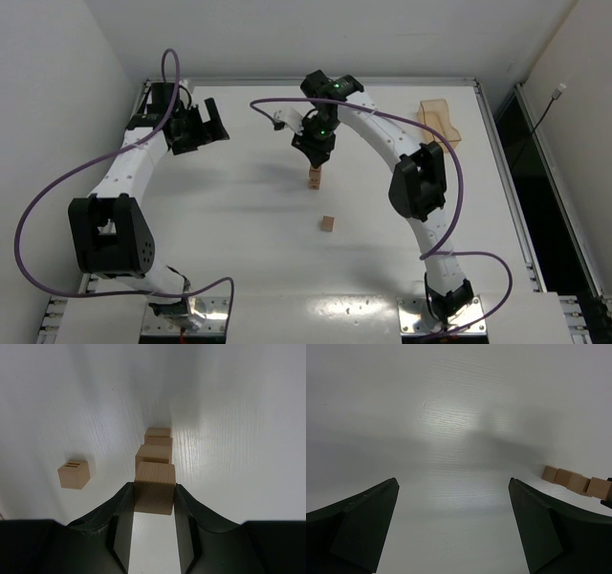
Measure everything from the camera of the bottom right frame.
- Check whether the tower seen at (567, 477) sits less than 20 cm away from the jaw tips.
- no
